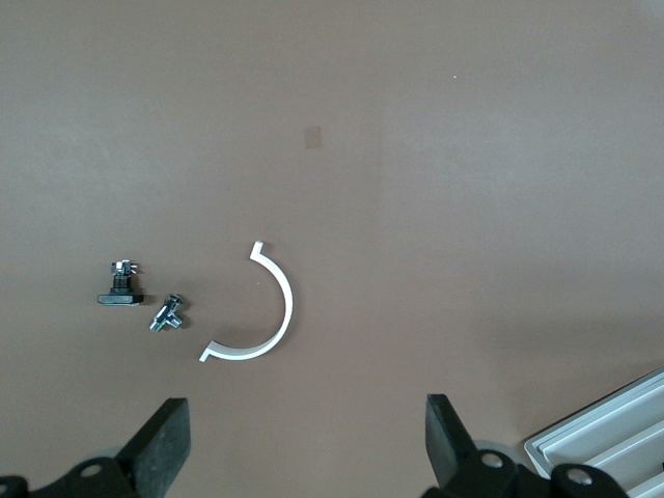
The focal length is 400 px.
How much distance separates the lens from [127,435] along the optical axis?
615 mm

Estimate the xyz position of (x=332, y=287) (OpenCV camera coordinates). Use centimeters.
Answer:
(-0.4, 5.0, 58.9)

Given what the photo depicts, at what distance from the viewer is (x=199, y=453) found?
619mm

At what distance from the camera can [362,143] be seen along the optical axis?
0.564 meters

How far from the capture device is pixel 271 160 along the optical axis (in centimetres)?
56.6

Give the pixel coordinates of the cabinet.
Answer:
(607, 447)

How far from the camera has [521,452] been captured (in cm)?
62.4

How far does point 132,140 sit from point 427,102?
0.417 meters

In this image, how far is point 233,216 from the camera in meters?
0.575

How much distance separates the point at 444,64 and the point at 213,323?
494 mm

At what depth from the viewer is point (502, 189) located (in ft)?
1.883

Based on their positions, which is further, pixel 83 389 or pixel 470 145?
pixel 83 389

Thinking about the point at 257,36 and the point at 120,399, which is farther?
the point at 120,399

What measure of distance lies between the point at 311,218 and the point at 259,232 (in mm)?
77

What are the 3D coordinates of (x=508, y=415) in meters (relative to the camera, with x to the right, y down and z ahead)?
(0.268, 0.250, 0.617)

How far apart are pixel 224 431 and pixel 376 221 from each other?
1.294 ft

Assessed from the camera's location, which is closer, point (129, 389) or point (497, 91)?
point (497, 91)

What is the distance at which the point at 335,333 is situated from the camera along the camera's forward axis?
598mm
